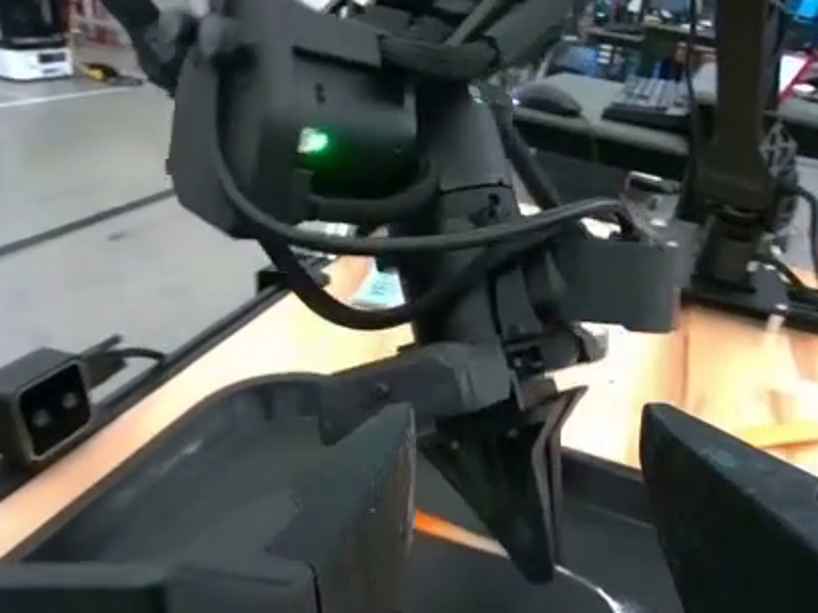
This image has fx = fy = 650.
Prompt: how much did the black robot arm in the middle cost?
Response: i can't tell its price from a photo.

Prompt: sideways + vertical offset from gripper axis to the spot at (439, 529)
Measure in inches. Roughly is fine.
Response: Left 1 inch and down 7 inches.

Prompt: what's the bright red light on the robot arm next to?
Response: the light is green, not red

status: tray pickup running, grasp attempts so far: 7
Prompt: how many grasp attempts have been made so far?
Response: there have been 7 grasp attempts so far.

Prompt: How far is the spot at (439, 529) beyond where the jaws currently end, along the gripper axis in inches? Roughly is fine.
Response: 7 inches.

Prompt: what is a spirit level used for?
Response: it's used to check whether a surface is perfectly horizontal or vertical.

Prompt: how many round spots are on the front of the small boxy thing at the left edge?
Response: two round spots

